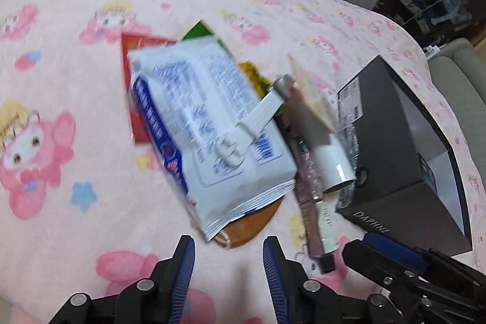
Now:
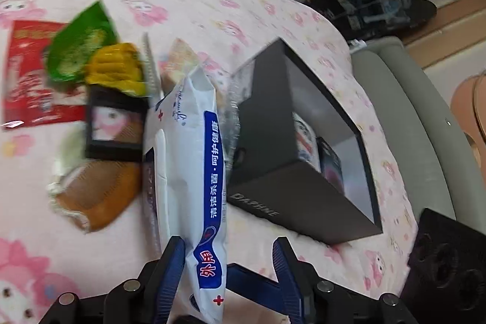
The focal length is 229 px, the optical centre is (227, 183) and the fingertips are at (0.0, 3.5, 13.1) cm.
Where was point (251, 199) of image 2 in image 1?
[370, 217]
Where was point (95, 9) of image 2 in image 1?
[200, 27]
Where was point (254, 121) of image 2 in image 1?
[371, 140]
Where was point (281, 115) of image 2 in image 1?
[398, 136]
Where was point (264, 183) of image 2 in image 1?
[385, 203]
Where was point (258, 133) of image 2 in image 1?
[377, 153]
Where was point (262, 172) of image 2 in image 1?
[386, 192]
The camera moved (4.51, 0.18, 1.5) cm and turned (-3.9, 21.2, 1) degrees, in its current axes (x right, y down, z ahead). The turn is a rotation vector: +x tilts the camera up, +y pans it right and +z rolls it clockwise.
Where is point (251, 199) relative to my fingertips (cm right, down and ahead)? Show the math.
Same point in image 1: (370, 217)
Lens distortion: too large to triangulate
Depth by eye ≈ 25.5 cm
Right of the camera = (x − centre x) × depth ÷ focal length = (251 − 227) × 25.5 ÷ 229 = 2.7 cm
Down from the camera = (y − centre y) × depth ÷ focal length = (199 − 183) × 25.5 ÷ 229 = 1.8 cm
From the fingertips = (right, down, depth) − fingertips = (2.7, 1.8, 25.5) − (0.0, 3.5, 13.1) = (2.7, -1.7, 12.4) cm
Between the fingers? no
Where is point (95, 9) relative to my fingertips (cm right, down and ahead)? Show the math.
Same point in image 1: (200, 27)
Lens distortion: too large to triangulate
Depth by eye ≈ 16.0 cm
Right of the camera ≈ -14.3 cm
Down from the camera ≈ -18.9 cm
From the fingertips = (right, down, depth) − fingertips = (-14.3, -18.9, 16.0) − (0.0, 3.5, 13.1) = (-14.3, -22.4, 2.9) cm
Between the fingers? no
